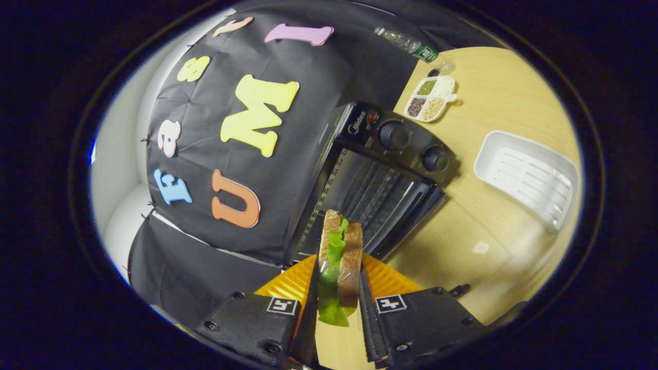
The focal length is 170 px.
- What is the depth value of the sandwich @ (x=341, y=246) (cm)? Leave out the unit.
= 11.2
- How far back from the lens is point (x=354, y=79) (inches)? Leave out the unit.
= 19.4
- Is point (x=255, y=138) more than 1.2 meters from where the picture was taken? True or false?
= False
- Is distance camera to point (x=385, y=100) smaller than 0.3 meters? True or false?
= False
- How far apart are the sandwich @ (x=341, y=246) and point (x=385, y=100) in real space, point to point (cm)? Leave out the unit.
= 64.0
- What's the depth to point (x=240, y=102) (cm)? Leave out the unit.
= 52.4
